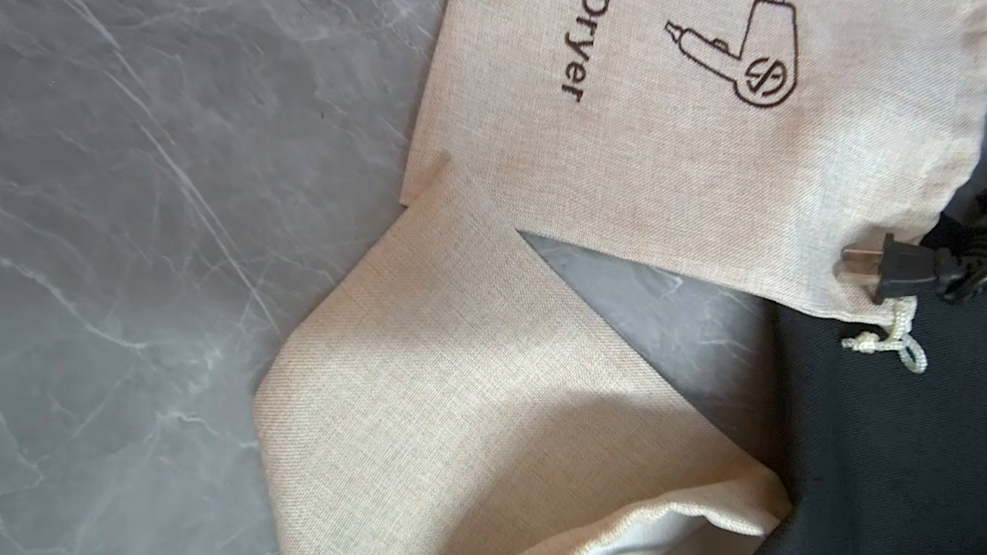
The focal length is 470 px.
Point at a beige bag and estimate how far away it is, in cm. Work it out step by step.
Location: (709, 81)
Opposite edges: (446, 11), (981, 125)
Span in pixels = √((981 - 446)² + (125 - 11)²) = 547 px
Actual span ≈ 23.9 cm
Distance from the camera = focal length × actual span / span in pixels = 470 × 23.9 / 547 = 20.5 cm
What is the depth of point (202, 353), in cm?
19.3
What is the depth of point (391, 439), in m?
0.187
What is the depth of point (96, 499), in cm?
18.7
